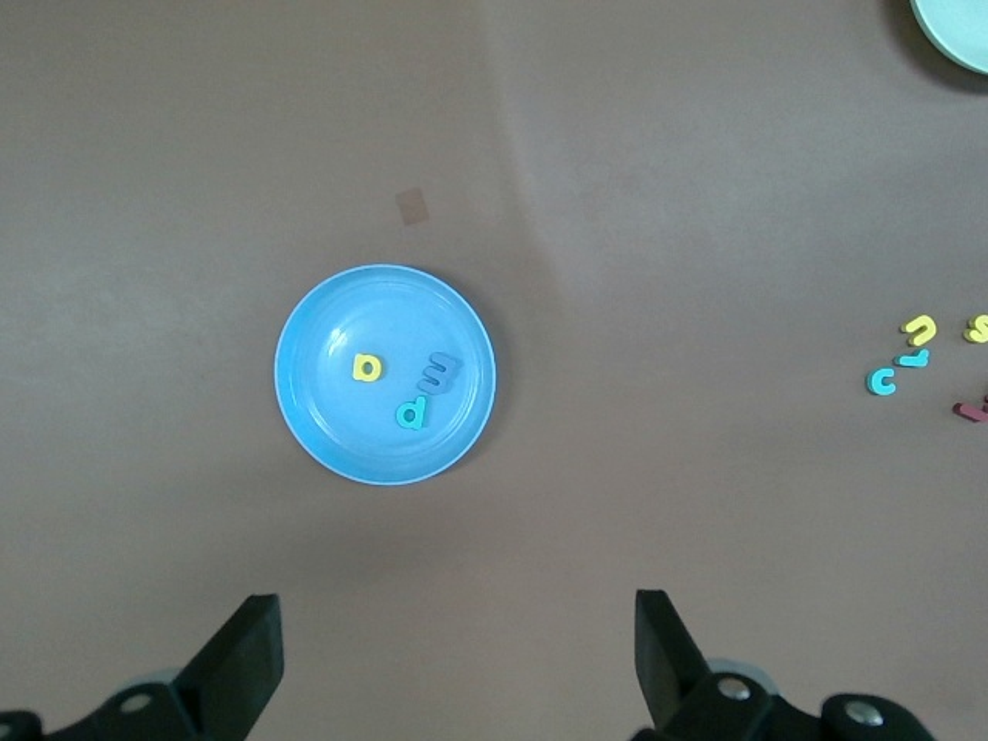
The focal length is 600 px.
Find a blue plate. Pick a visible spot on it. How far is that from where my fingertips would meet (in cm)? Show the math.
Where the fingertips would meet: pixel (461, 603), depth ≈ 16.4 cm
Blue plate: pixel (386, 374), depth ≈ 55.2 cm
Ahead = object depth - fingertip depth = 55.2 - 16.4 = 38.8 cm
Right of the fingertips ≈ -9.3 cm
Down from the fingertips ≈ -6.5 cm
Total distance = √(ahead² + right² + down²) = √(38.8² + (-9.3)² + (-6.5)²) = 40.4 cm
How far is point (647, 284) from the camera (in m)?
0.544
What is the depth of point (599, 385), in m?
0.555
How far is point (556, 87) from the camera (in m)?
0.526
